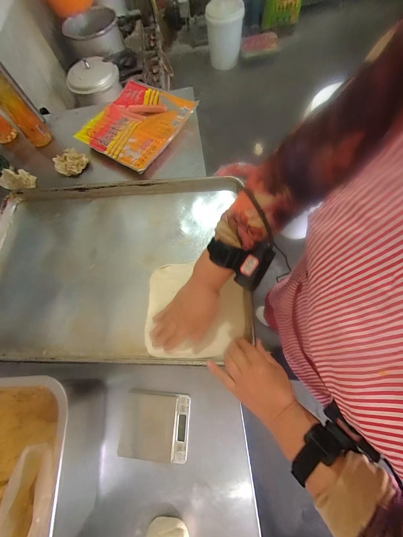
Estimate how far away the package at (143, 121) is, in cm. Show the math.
Edge pixels: (74, 137), (197, 103)
Physical size ≈ 38.5 cm
Size in the image = √((197 − 74)² + (137 − 103)²) = 128 px
Focal length ≈ 220 px
Distance from the camera = focal length × physical size ÷ size in the image = 220 × 38.5 ÷ 128 = 66.2 cm
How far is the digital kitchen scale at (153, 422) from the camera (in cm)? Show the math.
Edge pixels: (154, 392), (154, 462)
Physical size ≈ 13.2 cm
Size in the image = 462 − 392 = 70 px
Distance from the camera = focal length × physical size ÷ size in the image = 220 × 13.2 ÷ 70 = 41.5 cm
